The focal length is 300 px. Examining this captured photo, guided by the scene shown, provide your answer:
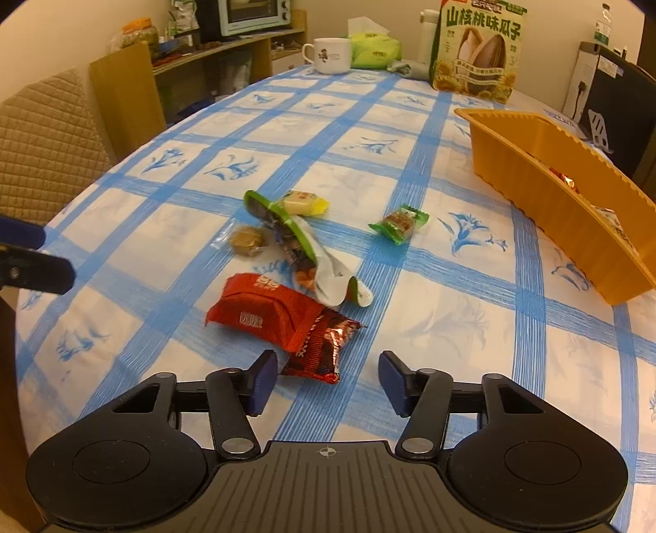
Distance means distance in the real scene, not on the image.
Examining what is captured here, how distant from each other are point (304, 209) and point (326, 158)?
104mm

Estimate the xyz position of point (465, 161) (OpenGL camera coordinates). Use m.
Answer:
(0.165, 0.146, -0.319)

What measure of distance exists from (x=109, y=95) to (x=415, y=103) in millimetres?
1000

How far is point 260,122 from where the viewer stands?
0.38 meters

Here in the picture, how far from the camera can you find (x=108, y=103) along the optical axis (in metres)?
0.74

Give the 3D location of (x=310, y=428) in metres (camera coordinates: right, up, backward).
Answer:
(-0.008, -0.075, -0.147)

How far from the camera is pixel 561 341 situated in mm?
173

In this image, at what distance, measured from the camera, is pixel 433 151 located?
32.9 centimetres

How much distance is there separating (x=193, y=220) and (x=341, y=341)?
0.17 meters

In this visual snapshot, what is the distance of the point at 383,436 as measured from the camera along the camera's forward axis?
0.14m

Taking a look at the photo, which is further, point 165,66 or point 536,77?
point 536,77

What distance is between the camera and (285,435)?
145 millimetres

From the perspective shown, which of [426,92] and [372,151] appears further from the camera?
[426,92]

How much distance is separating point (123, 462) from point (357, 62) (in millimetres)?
797

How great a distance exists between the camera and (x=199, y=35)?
78.3cm

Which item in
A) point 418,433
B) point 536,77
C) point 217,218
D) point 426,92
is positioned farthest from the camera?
point 536,77

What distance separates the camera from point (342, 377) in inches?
6.50

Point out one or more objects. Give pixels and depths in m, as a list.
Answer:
- red snack pack (262, 317): 0.165 m
- dark foil snack packet (317, 352): 0.157 m
